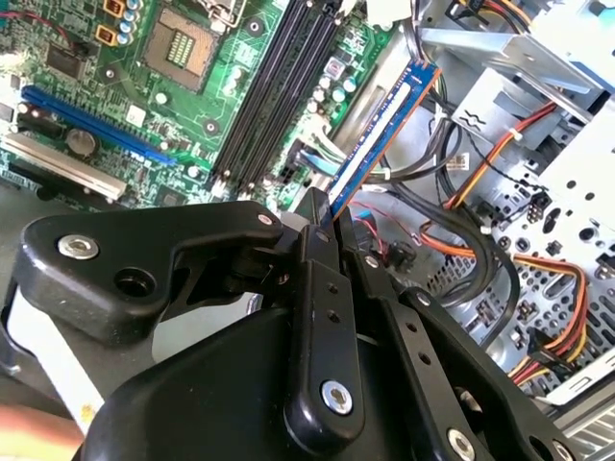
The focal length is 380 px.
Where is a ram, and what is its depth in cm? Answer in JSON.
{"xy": [380, 134], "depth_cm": 13.9}
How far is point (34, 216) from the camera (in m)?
0.293
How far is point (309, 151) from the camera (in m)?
0.268
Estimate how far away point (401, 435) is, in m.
0.070
